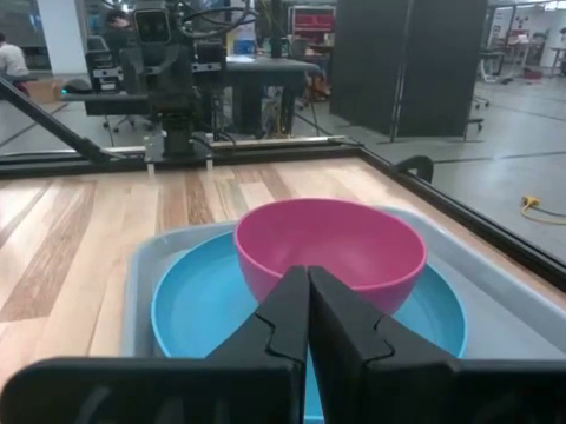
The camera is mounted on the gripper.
The spot at [223, 214] is at a depth of 1.8 ft.
The spot at [494, 123] is at a depth of 14.9 ft.
The spot at [525, 100] is at a depth of 15.1 ft.
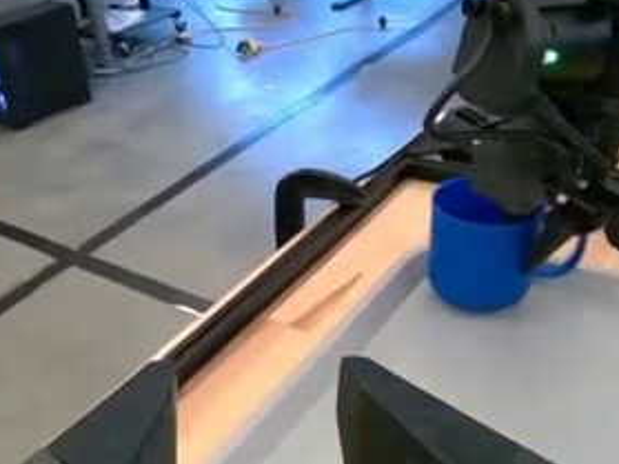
The spot at [52, 347] is at a depth of 6.3 ft.
The spot at [504, 34] is at a depth of 1.5 ft.
The spot at [32, 118] is at a depth of 11.3 ft.
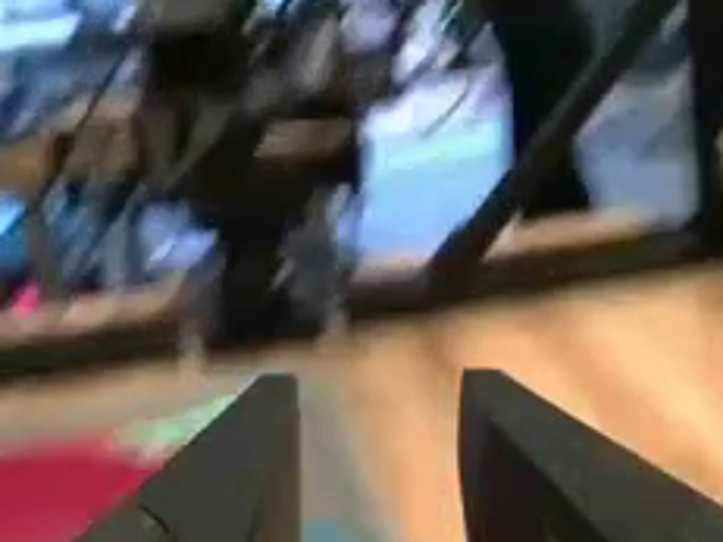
The spot at [386, 383] is at a depth of 2.2 ft.
The spot at [220, 349] is at a depth of 2.5 ft.
The spot at [7, 343] is at a depth of 2.7 ft.
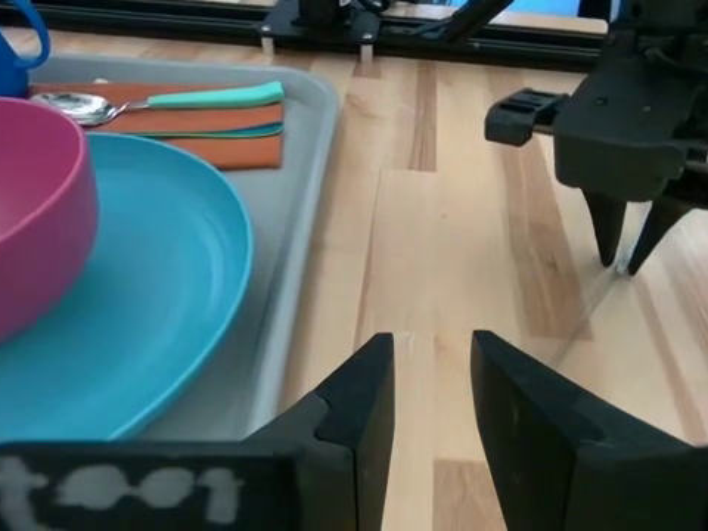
The spot at [475, 27] is at a depth of 1.7 ft.
The spot at [438, 31] is at a depth of 1.7 ft.
The spot at [229, 272] is at a depth of 0.9 ft.
